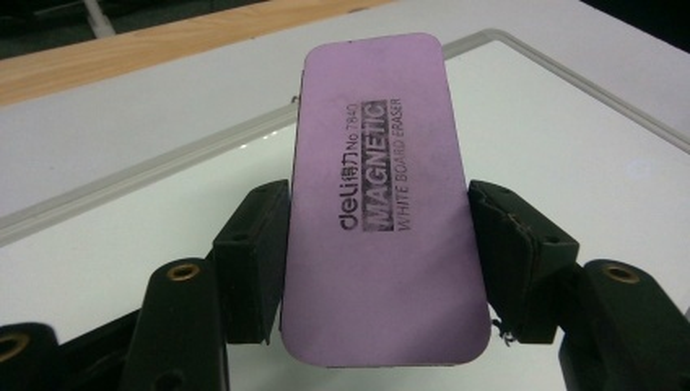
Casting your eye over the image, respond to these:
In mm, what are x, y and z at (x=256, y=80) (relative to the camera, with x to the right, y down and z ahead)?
(-71, -92, 282)

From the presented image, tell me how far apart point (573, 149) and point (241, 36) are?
318 mm

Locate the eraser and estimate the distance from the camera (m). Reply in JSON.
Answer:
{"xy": [378, 202], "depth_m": 0.092}

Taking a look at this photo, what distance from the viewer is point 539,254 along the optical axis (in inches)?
2.66

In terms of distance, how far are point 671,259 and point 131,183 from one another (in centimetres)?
31.8

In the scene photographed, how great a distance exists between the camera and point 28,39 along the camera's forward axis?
4.282ft

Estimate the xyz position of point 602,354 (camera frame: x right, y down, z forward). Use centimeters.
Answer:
(4.0, 2.4, 5.4)

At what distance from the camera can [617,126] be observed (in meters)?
0.281

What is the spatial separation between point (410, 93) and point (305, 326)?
70mm

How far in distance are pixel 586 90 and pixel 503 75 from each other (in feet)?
0.239

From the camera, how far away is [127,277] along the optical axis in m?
0.168

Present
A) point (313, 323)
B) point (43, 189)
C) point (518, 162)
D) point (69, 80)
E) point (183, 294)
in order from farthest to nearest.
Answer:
1. point (69, 80)
2. point (518, 162)
3. point (43, 189)
4. point (313, 323)
5. point (183, 294)

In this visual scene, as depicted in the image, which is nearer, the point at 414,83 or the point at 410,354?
the point at 410,354

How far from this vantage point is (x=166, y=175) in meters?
0.205

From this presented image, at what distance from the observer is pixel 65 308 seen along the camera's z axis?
15.7cm

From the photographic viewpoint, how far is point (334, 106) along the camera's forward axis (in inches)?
4.15

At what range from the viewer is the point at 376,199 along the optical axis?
0.304 ft

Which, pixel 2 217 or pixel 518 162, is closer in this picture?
pixel 2 217
